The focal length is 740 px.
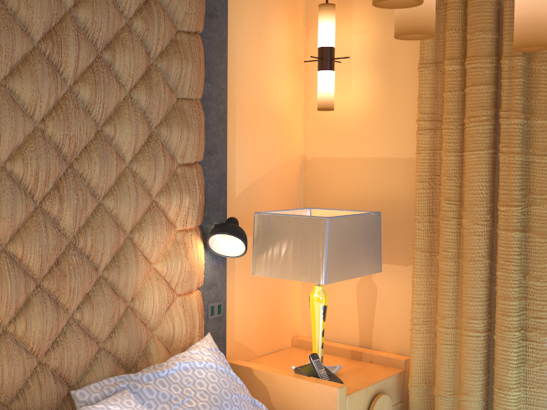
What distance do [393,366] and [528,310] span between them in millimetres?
780

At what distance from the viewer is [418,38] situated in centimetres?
168

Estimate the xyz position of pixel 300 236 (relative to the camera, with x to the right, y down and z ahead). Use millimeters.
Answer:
(119, 141, 3337)

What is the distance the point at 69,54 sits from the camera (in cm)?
275

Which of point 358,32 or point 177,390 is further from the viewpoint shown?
point 358,32

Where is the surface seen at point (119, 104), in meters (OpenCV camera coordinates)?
(-0.63, -0.41, 3.01)

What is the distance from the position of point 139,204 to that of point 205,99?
2.14ft

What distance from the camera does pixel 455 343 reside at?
11.3ft

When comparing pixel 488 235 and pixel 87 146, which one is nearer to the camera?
pixel 87 146

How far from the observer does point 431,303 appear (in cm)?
355

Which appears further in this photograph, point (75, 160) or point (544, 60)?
point (544, 60)

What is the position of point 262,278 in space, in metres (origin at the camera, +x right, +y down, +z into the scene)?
(-0.06, 0.39, 3.91)

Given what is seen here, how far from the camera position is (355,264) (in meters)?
3.45

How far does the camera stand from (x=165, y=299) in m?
3.21

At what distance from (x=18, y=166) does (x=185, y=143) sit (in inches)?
33.4

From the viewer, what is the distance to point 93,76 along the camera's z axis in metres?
2.86

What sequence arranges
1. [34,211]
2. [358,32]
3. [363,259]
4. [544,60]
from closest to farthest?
1. [34,211]
2. [544,60]
3. [363,259]
4. [358,32]

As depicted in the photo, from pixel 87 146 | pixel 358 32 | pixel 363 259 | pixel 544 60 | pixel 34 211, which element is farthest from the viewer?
pixel 358 32

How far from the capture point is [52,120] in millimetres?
2725

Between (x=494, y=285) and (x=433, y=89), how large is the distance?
935 mm

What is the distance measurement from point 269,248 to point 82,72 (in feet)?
3.85

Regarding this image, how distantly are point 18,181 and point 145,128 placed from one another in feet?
2.07

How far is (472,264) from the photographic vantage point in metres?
3.34
